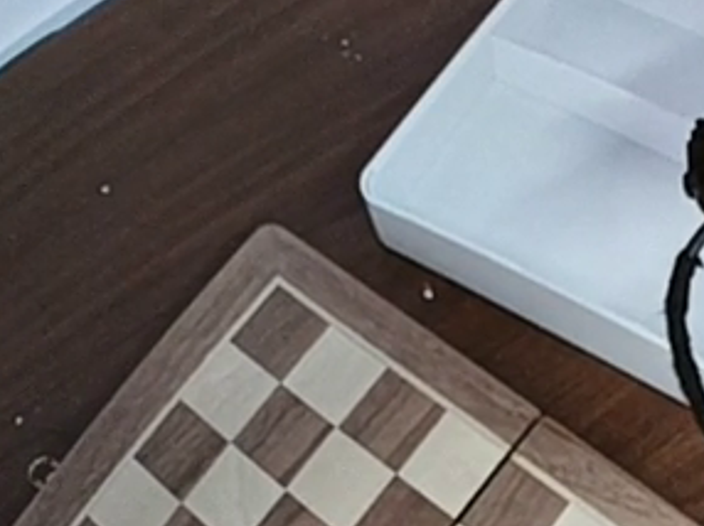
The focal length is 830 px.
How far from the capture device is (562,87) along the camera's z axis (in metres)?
0.375

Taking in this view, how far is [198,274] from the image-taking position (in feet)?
1.258

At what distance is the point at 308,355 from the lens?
0.327 m

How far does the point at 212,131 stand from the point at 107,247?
0.078 meters

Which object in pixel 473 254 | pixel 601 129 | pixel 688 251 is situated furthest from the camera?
pixel 601 129

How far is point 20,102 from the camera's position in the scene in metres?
0.463

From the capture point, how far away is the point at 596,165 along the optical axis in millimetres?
367

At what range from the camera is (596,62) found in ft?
1.286

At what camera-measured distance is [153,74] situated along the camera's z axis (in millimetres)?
449

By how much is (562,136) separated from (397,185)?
81 millimetres

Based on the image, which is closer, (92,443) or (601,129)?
(92,443)

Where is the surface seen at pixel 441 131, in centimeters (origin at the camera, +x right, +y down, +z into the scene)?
(4.0, -6.1, 38.2)

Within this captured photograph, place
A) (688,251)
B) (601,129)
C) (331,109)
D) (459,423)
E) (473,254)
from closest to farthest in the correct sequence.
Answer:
1. (688,251)
2. (459,423)
3. (473,254)
4. (601,129)
5. (331,109)

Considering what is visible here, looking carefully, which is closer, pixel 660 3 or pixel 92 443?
pixel 92 443

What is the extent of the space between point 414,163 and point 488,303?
7.3cm

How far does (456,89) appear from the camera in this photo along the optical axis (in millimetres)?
370

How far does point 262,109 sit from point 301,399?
6.62 inches

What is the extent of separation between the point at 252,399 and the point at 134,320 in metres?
0.088

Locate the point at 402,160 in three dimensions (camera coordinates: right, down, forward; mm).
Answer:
(21, -45, 363)

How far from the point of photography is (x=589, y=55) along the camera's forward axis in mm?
394

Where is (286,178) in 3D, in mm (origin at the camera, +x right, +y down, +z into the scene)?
(-32, -41, 398)

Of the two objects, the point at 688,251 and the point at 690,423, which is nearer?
the point at 688,251

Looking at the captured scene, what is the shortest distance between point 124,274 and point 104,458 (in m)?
0.100
